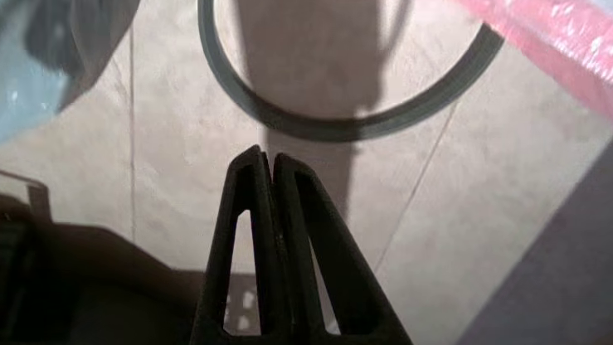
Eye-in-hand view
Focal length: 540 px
Input: Looking at this photo, what's the depth of the spot at (187,225)?
Output: 23 in
Input: Please give distance of the spot at (187,225) from the spot at (396,18).
Output: 12 in
Input: Give me the range from the camera to the spot at (480,268).
Output: 27 in
Input: is the spot at (141,175) further away than 10 in from cam
Return a boolean.
Output: true
Input: Of the spot at (196,32) and the spot at (550,317), is the latter farther from the camera? Return a boolean.
Output: true
Input: Please tell me the depth of the spot at (396,18) as seen from the camera.
Output: 18 in
Input: Is the spot at (183,194) in excess of 9 in from the lens? Return a boolean.
Output: true
